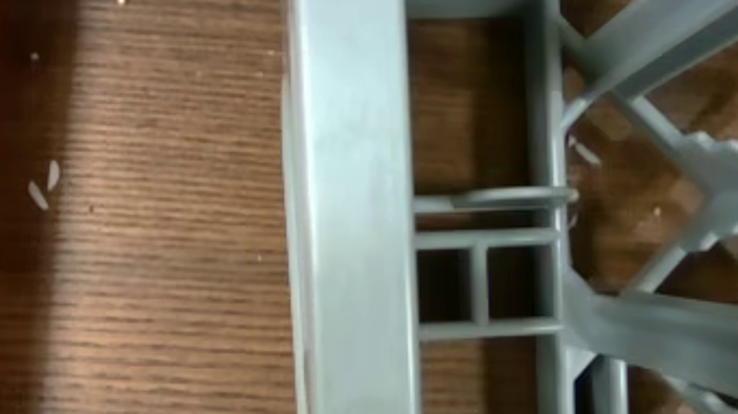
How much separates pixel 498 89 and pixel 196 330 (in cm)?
8.8

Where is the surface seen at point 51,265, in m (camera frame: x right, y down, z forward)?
(-0.071, 0.013, 0.158)

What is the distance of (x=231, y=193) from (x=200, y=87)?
2.5cm

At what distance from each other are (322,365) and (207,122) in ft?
0.36

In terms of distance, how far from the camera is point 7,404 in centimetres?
15.5

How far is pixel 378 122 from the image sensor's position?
6.5cm

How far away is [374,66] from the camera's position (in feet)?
0.21

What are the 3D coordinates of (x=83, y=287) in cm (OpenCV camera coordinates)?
(-6.4, 1.8, 15.7)

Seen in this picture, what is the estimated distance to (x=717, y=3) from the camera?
11.4cm

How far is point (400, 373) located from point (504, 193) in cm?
9.1

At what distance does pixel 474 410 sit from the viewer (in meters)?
0.16

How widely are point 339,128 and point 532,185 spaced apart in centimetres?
10.2

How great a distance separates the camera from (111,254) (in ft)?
0.52

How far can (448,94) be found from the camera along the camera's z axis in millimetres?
163

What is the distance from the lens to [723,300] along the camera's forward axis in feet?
0.54

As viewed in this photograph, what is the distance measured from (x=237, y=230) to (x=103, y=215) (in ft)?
0.10

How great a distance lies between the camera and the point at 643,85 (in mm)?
151

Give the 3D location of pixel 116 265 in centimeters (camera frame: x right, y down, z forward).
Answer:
(-5.7, 1.3, 15.8)
